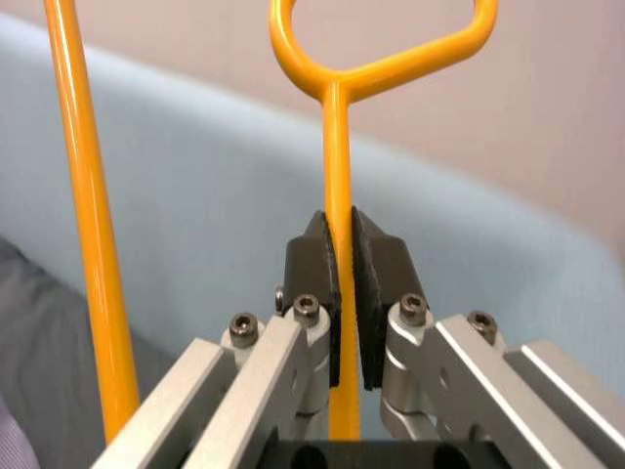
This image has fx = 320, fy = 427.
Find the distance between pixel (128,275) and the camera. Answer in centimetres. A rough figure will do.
Somewhere near 63 cm.

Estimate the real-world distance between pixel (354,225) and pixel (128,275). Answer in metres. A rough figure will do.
Somewhere around 0.62 m.

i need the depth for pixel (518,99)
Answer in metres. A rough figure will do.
Close to 0.46 m.

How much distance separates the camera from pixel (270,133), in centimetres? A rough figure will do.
Around 44 cm.

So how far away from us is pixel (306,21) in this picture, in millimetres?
562 mm from the camera.

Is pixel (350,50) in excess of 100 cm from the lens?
No.

